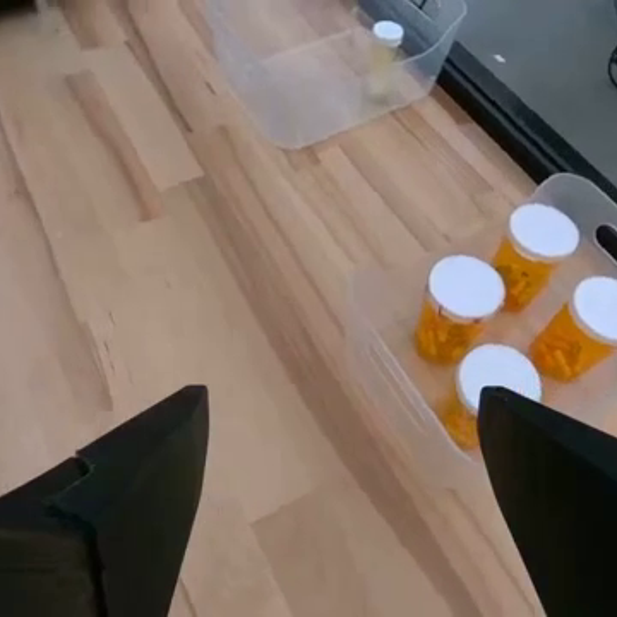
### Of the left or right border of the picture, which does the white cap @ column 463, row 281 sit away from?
Left.

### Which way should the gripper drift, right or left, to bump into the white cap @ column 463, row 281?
Right.

